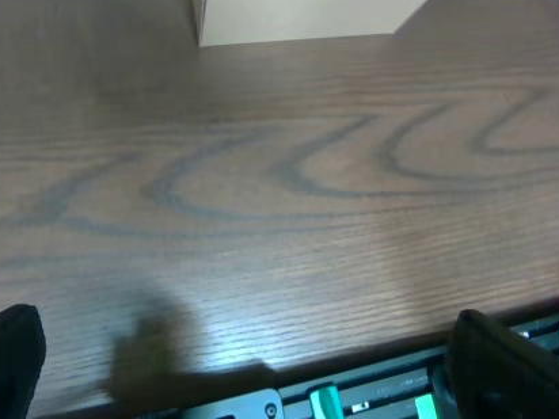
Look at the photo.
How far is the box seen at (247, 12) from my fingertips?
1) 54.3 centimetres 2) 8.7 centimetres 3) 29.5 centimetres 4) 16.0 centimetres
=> 3
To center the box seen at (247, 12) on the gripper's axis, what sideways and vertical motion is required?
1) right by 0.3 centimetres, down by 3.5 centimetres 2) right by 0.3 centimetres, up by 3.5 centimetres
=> 2
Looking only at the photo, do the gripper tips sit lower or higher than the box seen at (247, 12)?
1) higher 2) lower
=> 2
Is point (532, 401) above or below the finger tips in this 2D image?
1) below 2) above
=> 1
